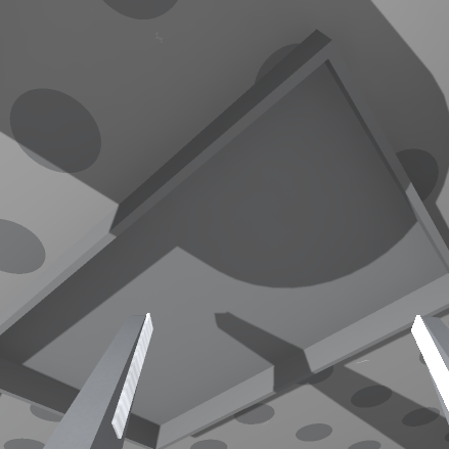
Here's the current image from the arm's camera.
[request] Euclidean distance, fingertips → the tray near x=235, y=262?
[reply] Estimated at 2.8 cm.
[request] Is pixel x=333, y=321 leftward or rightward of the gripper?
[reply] Right, as far as I can tell.
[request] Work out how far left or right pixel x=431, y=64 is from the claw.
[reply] Roughly 3.7 cm right for pixel x=431, y=64.
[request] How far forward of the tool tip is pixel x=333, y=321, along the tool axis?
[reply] Approximately 2.7 cm.
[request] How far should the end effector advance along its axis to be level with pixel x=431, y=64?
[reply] Roughly 2.6 cm ahead of the tips.
